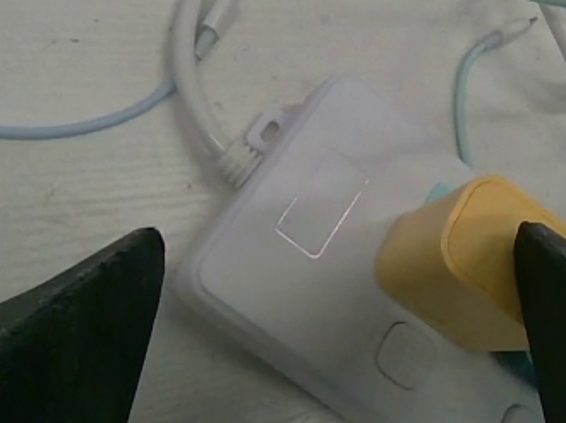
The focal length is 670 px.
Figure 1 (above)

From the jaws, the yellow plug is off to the right as seen in the photo.
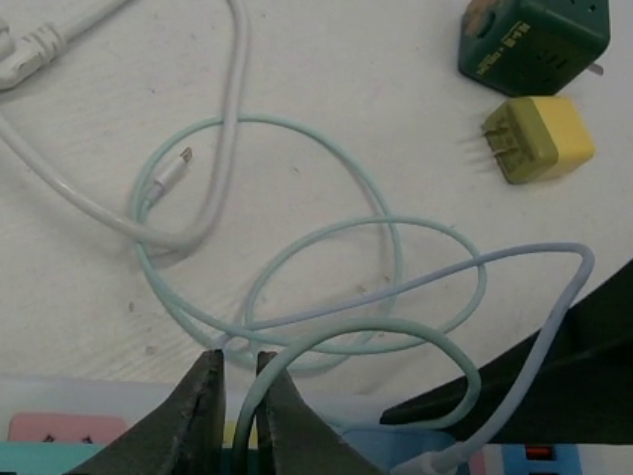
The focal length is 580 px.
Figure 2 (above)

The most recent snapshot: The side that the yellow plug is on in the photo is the right.
